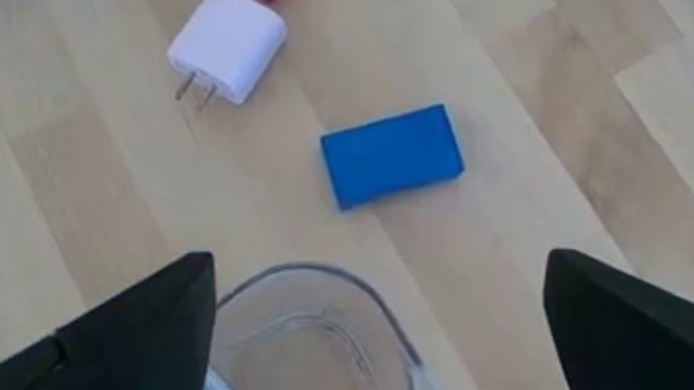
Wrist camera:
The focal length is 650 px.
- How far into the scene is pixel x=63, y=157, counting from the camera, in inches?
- About 13 in
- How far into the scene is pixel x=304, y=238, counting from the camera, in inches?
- About 12 in
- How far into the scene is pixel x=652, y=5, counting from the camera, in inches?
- About 14 in
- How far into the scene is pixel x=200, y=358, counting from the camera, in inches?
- About 4 in
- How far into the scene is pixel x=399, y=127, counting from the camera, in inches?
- About 12 in
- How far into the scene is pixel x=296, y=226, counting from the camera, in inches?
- About 13 in
